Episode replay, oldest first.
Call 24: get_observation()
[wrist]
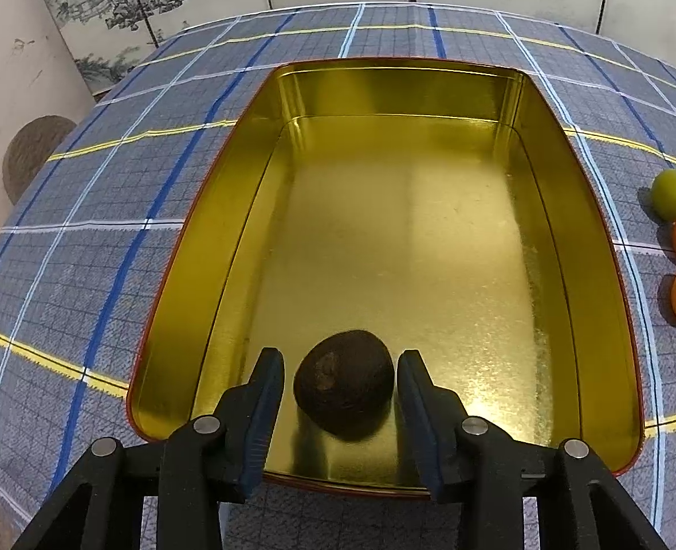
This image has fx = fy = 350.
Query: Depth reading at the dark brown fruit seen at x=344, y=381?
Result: 121 millimetres
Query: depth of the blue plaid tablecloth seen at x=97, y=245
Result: 212 millimetres
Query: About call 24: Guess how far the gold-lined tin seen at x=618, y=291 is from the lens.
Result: 102 millimetres
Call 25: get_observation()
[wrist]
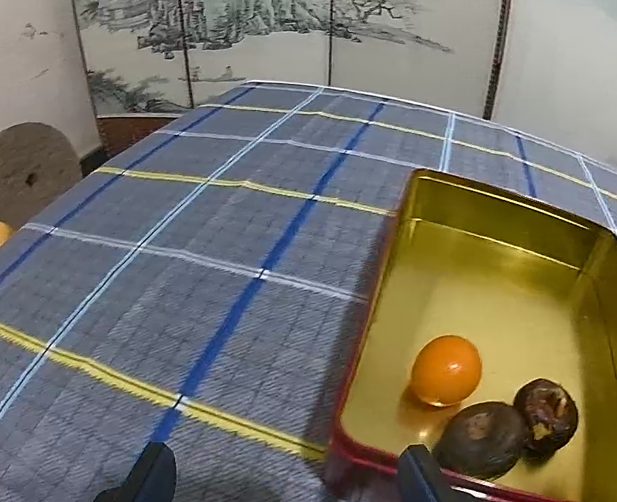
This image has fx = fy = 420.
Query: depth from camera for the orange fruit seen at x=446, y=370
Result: 188 millimetres
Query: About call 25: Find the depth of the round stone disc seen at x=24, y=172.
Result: 1268 millimetres
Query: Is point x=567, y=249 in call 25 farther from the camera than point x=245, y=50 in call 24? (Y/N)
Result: N
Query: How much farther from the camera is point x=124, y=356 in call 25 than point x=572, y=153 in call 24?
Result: 86 millimetres
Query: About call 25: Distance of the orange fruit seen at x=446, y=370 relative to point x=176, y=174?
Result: 323 millimetres
